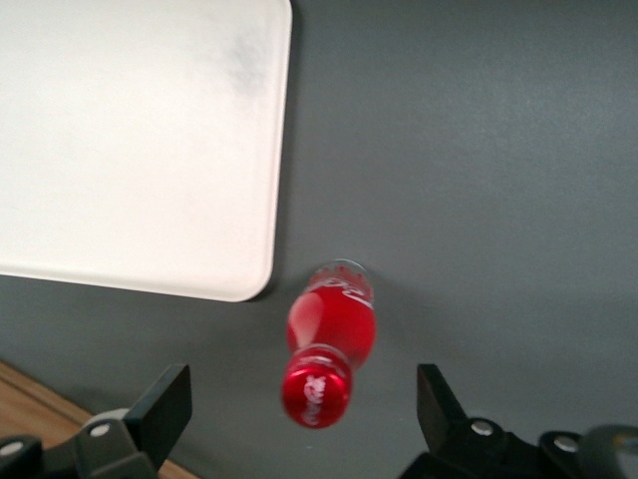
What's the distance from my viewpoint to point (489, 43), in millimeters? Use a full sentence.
The range from the camera to point (489, 43) is 300 millimeters.
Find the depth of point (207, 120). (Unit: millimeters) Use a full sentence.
The range from the camera to point (207, 120) is 321 millimeters.
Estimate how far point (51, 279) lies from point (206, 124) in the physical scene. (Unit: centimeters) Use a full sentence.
A straight line from point (206, 124) to point (51, 279) would be 19.4 centimeters long.
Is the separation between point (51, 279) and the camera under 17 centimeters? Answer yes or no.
No
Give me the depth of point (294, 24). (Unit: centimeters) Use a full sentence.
Point (294, 24) is at a depth of 31.0 centimeters.
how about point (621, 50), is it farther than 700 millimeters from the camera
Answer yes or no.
No
